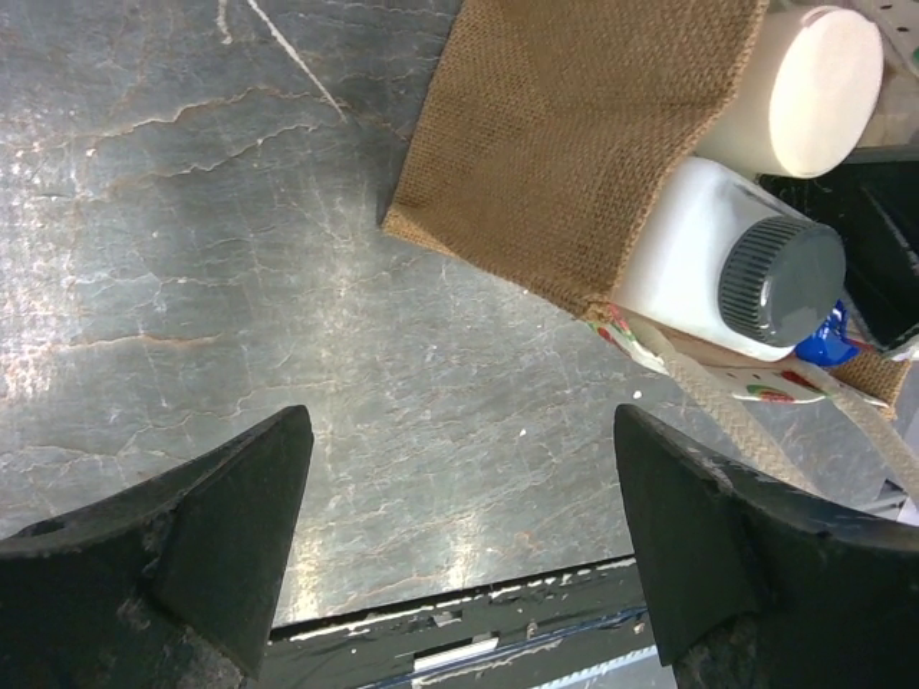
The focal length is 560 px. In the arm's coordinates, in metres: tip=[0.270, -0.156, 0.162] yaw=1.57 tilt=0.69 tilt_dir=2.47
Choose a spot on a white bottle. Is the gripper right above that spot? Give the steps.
White bottle: at (733, 269)
Going straight down, the gripper lands at: (321, 288)
Offset right in the image ≈ 0.076 m
Offset up in the image ≈ 0.035 m
Image right, in the arm's axes = (cos(yaw), sin(yaw)) = (cos(1.57), sin(1.57)) = (0.001, 1.000)
Image up, in the arm's axes = (-sin(yaw), cos(yaw)) = (-1.000, 0.001)
Move = offset right · image right + offset up · image up = 0.076 · (0.001, 1.000) + 0.035 · (-1.000, 0.001) = (-0.035, 0.076) m
Goal = tip + move = (0.270, -0.156) + (-0.035, 0.076) = (0.235, -0.080) m
Length of the move = √((-0.035)² + 0.076²) = 0.084 m
Lined up (within 0.02 m)? 0.084 ≥ 0.02, so no
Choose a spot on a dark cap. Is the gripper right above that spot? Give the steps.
Dark cap: at (783, 273)
Going straight down, the gripper lands at: (321, 288)
Offset right in the image ≈ 0.083 m
Offset up in the image ≈ 0.035 m
Image right, in the arm's axes = (cos(yaw), sin(yaw)) = (cos(1.57), sin(1.57)) = (0.001, 1.000)
Image up, in the arm's axes = (-sin(yaw), cos(yaw)) = (-1.000, 0.001)
Move = offset right · image right + offset up · image up = 0.083 · (0.001, 1.000) + 0.035 · (-1.000, 0.001) = (-0.035, 0.083) m
Goal = tip + move = (0.270, -0.156) + (-0.035, 0.083) = (0.235, -0.073) m
Length of the move = √((-0.035)² + 0.083²) = 0.090 m
Lined up (within 0.02 m)? 0.090 ≥ 0.02, so no
